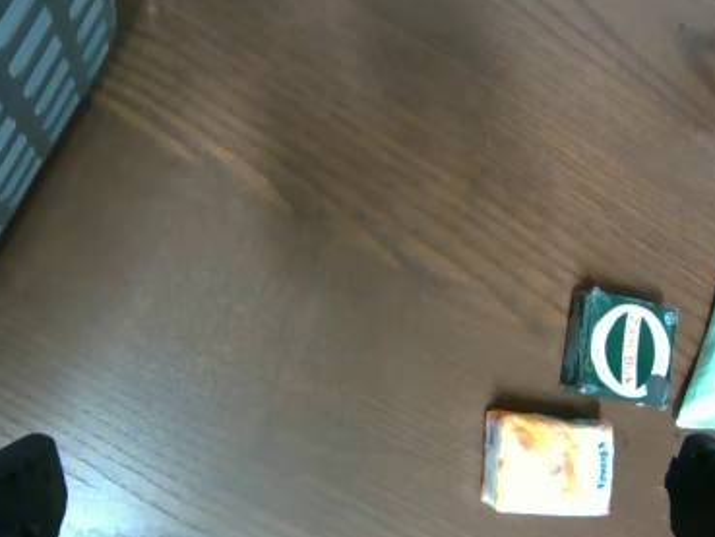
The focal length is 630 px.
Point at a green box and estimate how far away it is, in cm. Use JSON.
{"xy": [617, 355], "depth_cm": 37.9}
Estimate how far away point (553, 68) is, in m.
0.424
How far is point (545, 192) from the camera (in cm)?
41.0
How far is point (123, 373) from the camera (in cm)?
34.0
